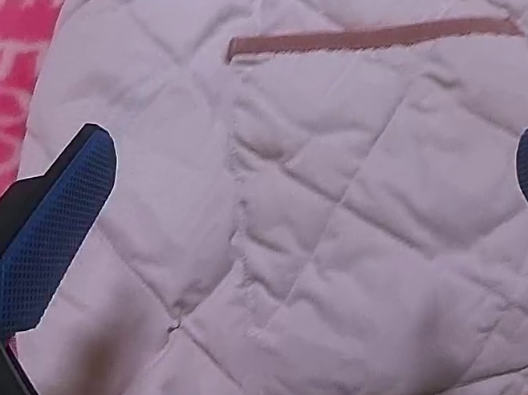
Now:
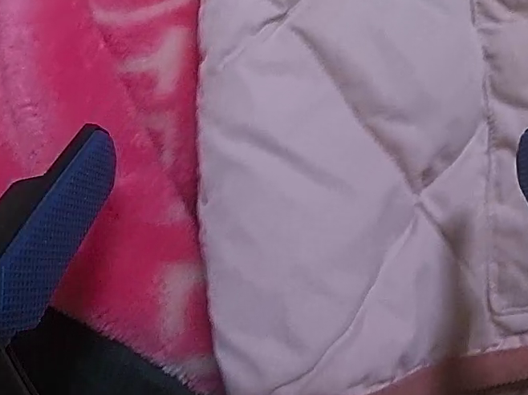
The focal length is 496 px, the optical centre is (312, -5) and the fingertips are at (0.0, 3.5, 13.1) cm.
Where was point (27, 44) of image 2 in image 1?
out of view
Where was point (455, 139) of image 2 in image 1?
[203, 276]
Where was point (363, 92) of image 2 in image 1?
[122, 242]
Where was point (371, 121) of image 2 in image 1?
[132, 264]
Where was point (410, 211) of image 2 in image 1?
[167, 332]
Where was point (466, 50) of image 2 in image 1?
[214, 200]
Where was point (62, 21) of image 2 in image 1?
out of view
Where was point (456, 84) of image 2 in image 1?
[201, 232]
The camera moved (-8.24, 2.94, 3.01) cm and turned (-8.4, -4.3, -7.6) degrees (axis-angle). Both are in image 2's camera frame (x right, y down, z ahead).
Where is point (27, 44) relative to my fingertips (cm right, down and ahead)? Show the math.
Match in image 1: out of view, so can't triangulate
Depth ≈ 14.9 cm
Right of the camera ≈ -9.8 cm
Down from the camera ≈ 1.7 cm
Offset = (right, down, depth) - fingertips = (-9.8, 1.7, 14.9) - (0.0, 3.5, 13.1) = (-9.8, -1.8, 1.8) cm
Would closing now pinch that exact spot? no
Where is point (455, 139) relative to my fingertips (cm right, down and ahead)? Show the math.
Match in image 1: (203, 276)
Lens distortion: too large to triangulate
Depth ≈ 14.2 cm
Right of the camera ≈ 4.4 cm
Down from the camera ≈ 4.4 cm
Offset = (right, down, depth) - fingertips = (4.4, 4.4, 14.2) - (0.0, 3.5, 13.1) = (4.4, 0.9, 1.1) cm
Would closing now pinch that exact spot? maybe
